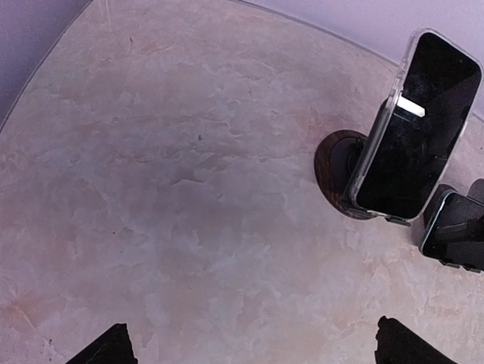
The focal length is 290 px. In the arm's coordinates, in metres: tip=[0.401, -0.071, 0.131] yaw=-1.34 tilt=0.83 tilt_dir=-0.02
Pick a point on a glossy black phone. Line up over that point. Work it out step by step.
Glossy black phone: pixel (442, 81)
Where the gripper would land: (211, 317)
Gap right in the image: about 0.143 m
Gap up in the image: about 0.149 m
Image right, in the arm's axes = (cos(yaw), sin(yaw)) = (cos(-1.34), sin(-1.34)) = (0.229, -0.973)
Image up, in the arm's axes = (-sin(yaw), cos(yaw)) = (0.973, 0.229)
Move = gap right * image right + gap up * image up = 0.143 * (0.229, -0.973) + 0.149 * (0.973, 0.229) = (0.178, -0.105) m
Goal = tip + move = (0.401, -0.071) + (0.178, -0.105) = (0.579, -0.176) m
Length of the move = sqrt(0.178^2 + (-0.105)^2) = 0.207 m
Lined up to begin with (within 0.02 m)? 0.207 >= 0.02, so no
